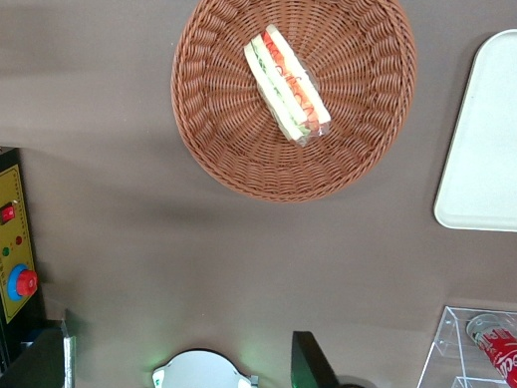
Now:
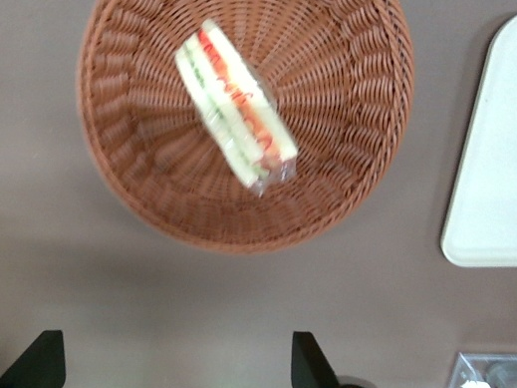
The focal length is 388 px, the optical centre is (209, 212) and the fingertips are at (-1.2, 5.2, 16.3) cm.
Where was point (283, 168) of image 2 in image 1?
[320, 128]
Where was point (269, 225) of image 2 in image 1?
[301, 182]
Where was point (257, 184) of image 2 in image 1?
[301, 138]
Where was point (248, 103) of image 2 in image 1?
[298, 83]
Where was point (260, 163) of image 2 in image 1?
[304, 124]
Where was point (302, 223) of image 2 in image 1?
[326, 181]
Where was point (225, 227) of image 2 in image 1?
[267, 181]
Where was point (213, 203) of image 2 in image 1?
[259, 164]
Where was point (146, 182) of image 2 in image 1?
[211, 144]
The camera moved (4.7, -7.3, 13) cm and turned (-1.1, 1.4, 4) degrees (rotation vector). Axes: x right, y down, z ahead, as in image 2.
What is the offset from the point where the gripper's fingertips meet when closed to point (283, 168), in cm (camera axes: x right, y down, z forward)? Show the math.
In image 1: (320, 128)
Lens distortion: small
Without the rotation = (320, 128) rotated by (1.1, -1.4, -4) degrees = (304, 114)
Parallax in y = 114 - 168 = -54 px
Pixels from centre = 114 - 212 = -98 px
Depth = (focal length · move down - pixels from centre · move ahead) / parallax = (388 · (-7.3) - (-98) · 13) / (-54) = (-2832.4 - (-1274)) / (-54) = -1558.4 / (-54) = 28.9 cm
Right of the camera = (x - centre x) · depth / focal length = (283 - 209) · 28.9 / 388 = 5.5 cm
Down from the camera = (y - centre y) · depth / focal length = (168 - 212) · 28.9 / 388 = -3.3 cm
From the fingertips = (right, down, depth) - fingertips = (5.5, -3.3, 28.9) - (-1.2, 5.2, 16.3) = (6.7, -8.5, 12.6) cm
Between the fingers? no
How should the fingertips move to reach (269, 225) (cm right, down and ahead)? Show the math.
In image 1: (301, 182)
Lens distortion: small
Without the rotation = (301, 182) rotated by (1.1, -1.4, -4) degrees = (289, 169)
Parallax in y = 169 - 225 = -56 px
Pixels from centre = 169 - 212 = -43 px
Depth = (focal length · move down - pixels from centre · move ahead) / parallax = (388 · (-7.3) - (-43) · 13) / (-56) = (-2832.4 - (-559)) / (-56) = -2273.4 / (-56) = 40.6 cm
Right of the camera = (x - centre x) · depth / focal length = (269 - 209) · 40.6 / 388 = 6.3 cm
Down from the camera = (y - centre y) · depth / focal length = (225 - 212) · 40.6 / 388 = 1.4 cm
From the fingertips = (right, down, depth) - fingertips = (6.3, 1.4, 40.6) - (-1.2, 5.2, 16.3) = (7.5, -3.8, 24.3) cm
Between the fingers? no
